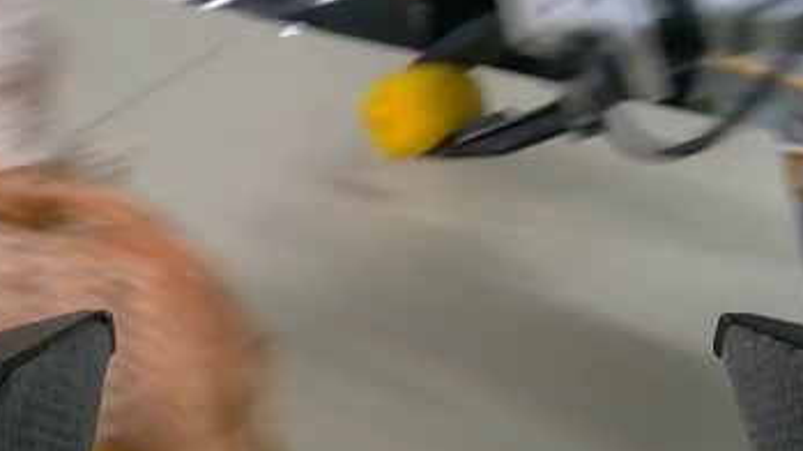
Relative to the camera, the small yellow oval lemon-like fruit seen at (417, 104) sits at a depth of 44.3 centimetres.
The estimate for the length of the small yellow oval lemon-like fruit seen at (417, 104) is 5.9 centimetres.
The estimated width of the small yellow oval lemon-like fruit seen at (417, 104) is 3.9 centimetres.
